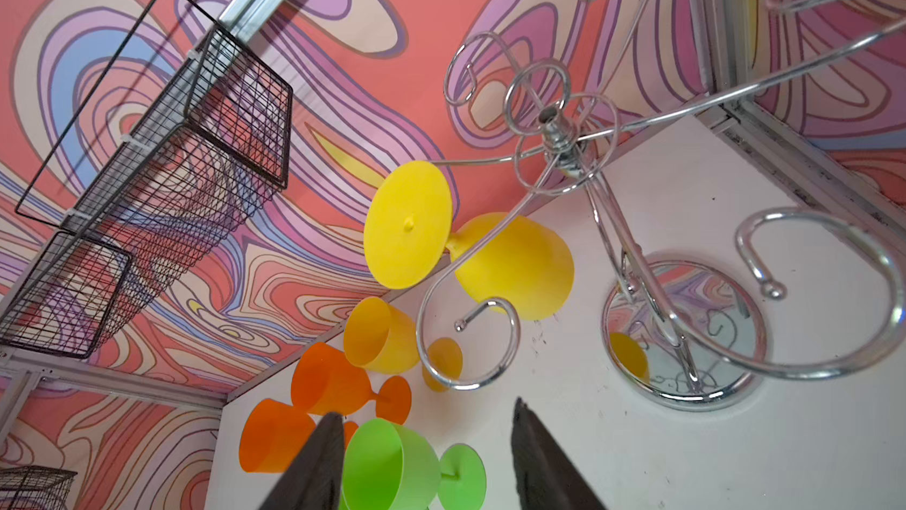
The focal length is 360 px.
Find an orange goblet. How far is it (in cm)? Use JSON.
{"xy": [329, 390], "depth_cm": 45.4}
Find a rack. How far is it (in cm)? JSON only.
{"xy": [727, 387], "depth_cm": 33.7}
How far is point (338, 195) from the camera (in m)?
0.568
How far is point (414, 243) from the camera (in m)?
0.215
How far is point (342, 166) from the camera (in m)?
0.533
